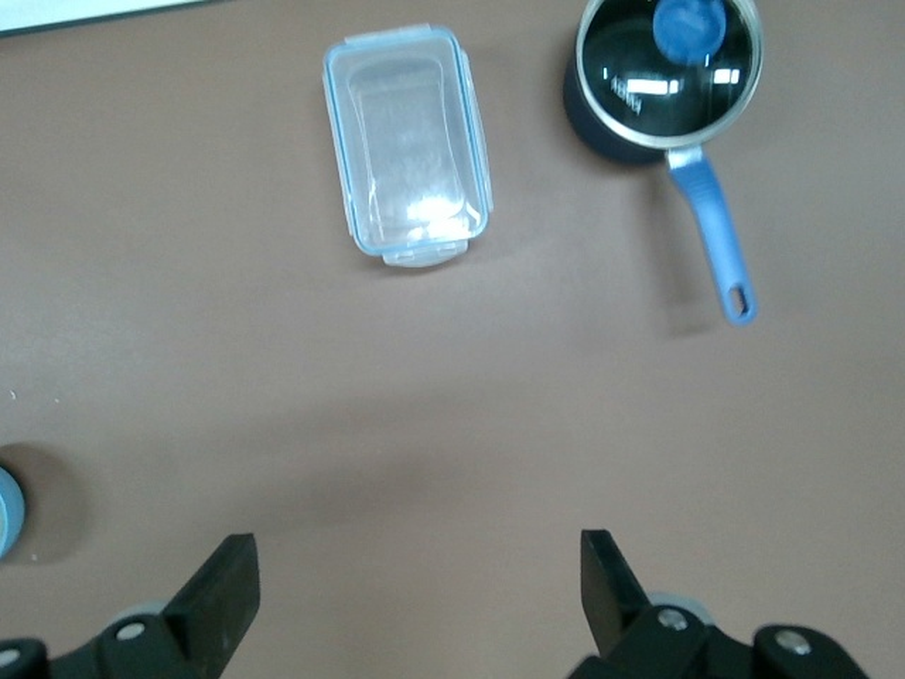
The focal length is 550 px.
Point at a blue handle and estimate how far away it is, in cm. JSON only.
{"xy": [689, 166], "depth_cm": 51.8}
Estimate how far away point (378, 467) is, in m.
0.604
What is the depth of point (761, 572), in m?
0.608
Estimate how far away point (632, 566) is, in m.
0.608
